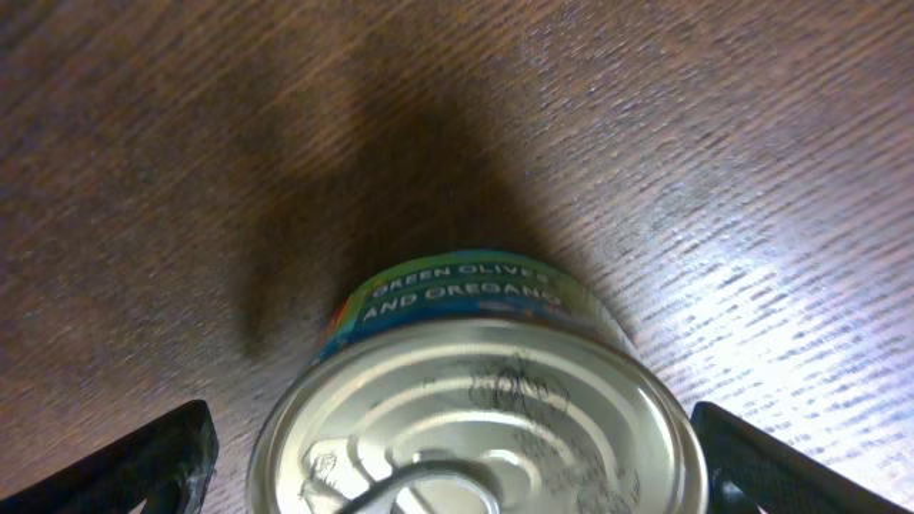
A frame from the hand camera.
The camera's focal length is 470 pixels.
- L/R offset to the metal can: 6 mm to the right.
